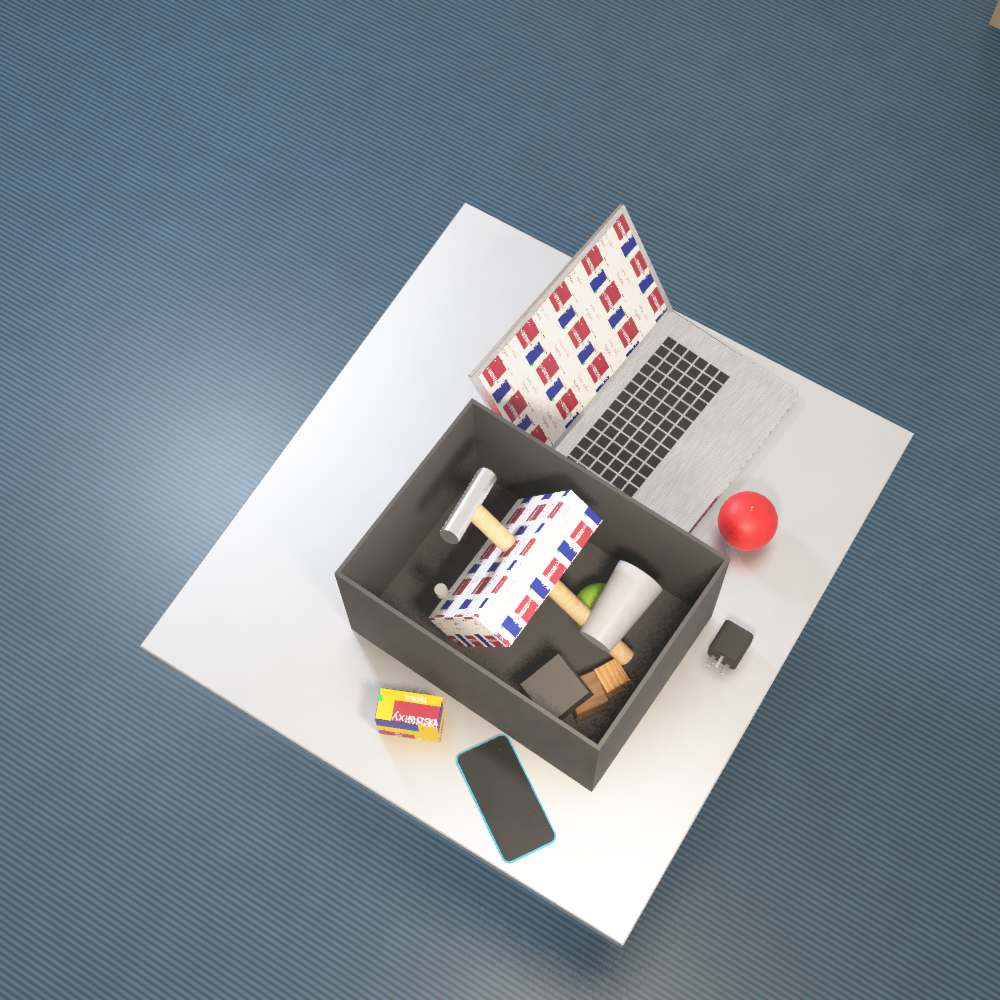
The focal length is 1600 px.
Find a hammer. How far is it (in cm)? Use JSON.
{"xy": [505, 541], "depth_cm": 205.3}
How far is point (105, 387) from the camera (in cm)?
322.1
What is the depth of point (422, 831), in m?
2.86
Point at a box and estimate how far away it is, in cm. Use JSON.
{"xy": [516, 571], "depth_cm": 199.7}
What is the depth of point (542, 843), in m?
2.09
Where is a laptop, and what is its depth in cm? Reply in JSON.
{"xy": [631, 382], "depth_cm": 234.7}
